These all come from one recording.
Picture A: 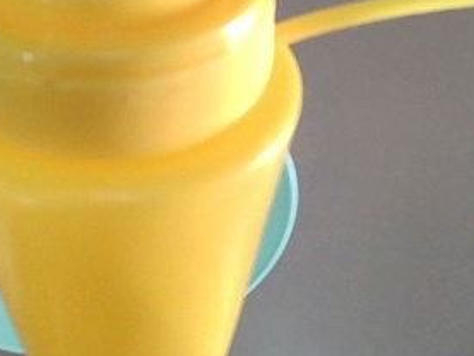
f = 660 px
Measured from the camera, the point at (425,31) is 32.4 centimeters away.
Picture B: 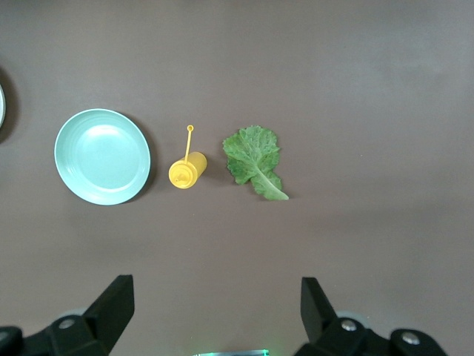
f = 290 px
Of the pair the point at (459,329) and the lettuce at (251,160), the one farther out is the point at (459,329).
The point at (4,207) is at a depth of 63.6 centimeters.
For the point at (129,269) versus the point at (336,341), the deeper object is the point at (129,269).
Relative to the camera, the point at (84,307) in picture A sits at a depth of 8.2 centimeters.
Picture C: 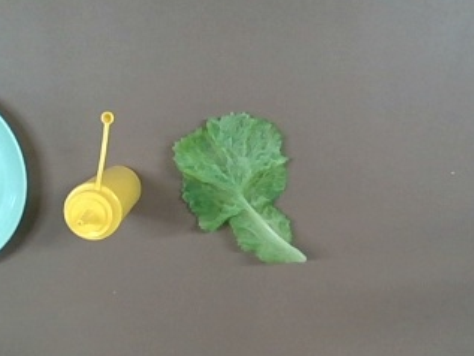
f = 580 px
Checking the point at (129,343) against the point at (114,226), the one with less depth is the point at (114,226).
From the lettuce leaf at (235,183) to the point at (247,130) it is 5.5 centimeters.
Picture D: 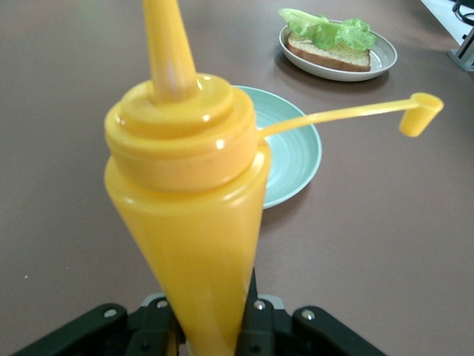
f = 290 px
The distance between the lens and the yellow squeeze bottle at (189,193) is 6.6 centimeters.
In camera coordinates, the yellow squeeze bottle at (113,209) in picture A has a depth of 7.1 centimeters.
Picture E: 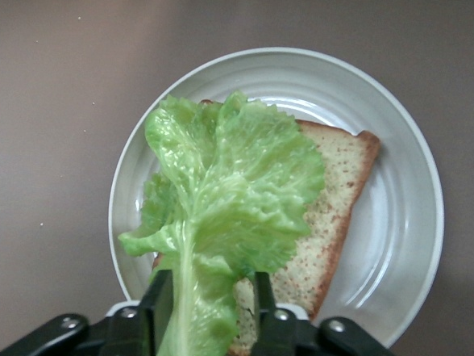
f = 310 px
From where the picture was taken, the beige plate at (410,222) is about 16.6 centimeters away.
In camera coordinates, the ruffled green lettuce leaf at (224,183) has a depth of 16.9 centimeters.
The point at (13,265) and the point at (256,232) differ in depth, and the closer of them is the point at (256,232).
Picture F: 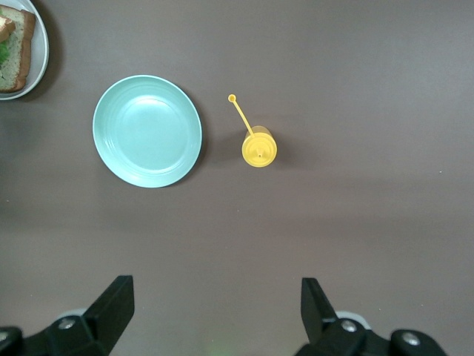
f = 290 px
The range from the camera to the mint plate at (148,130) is 52.9 centimeters.
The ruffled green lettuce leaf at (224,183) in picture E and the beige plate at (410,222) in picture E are 10.1 centimeters apart.
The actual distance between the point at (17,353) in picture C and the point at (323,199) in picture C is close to 38.0 centimeters.
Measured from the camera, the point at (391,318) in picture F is 60.1 centimeters away.
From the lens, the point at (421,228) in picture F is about 55.0 centimeters away.
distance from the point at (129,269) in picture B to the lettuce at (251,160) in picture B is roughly 38.3 centimeters
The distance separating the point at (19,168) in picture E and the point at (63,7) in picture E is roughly 16.4 centimeters.
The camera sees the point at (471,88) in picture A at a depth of 35.7 centimeters.
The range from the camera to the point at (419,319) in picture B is 68.1 centimeters.
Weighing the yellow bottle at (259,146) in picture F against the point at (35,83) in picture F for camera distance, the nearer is the yellow bottle at (259,146) in picture F.
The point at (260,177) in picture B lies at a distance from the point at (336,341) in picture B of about 50.3 centimeters.
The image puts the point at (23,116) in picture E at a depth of 29.5 centimeters.
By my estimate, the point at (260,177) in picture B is 59.5 centimeters from the camera.
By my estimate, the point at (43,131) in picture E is 28.3 centimeters from the camera.
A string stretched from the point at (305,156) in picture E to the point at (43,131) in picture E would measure 24.3 centimeters.
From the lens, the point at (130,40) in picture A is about 6.5 centimeters away.
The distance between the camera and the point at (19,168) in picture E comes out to 28.4 centimeters.
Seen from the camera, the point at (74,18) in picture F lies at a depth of 49.6 centimeters.
